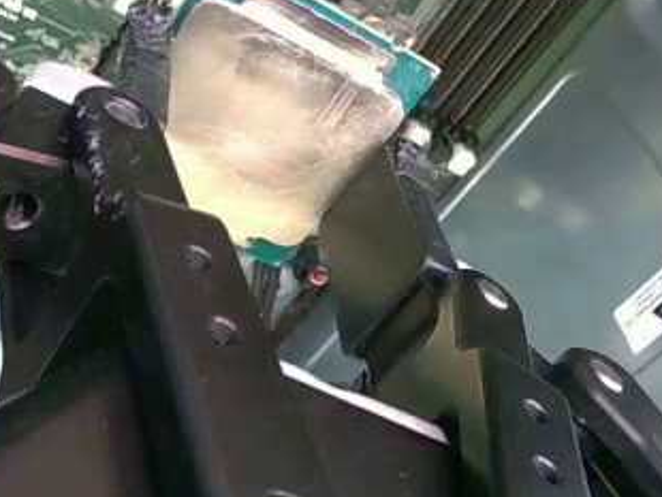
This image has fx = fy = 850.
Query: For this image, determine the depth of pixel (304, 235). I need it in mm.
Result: Roughly 164 mm from the viewpoint.
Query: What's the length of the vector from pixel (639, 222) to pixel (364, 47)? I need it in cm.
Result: Around 14.3 cm, point to point.
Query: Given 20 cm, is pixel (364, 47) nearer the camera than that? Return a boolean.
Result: true
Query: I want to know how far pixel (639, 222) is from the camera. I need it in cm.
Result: That's 25.7 cm.
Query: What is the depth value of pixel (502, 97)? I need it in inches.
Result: About 12.5 in from the camera.
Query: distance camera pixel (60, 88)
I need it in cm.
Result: About 11.7 cm.
